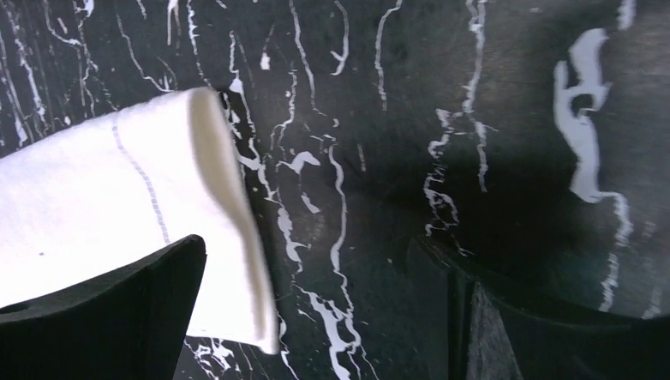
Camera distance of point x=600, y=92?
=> 4.5 inches.
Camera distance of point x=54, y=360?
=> 2.4 inches.
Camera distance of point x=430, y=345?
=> 4.8 inches.
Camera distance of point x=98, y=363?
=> 2.9 inches.
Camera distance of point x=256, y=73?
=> 6.8 inches.
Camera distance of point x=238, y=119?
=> 7.3 inches.
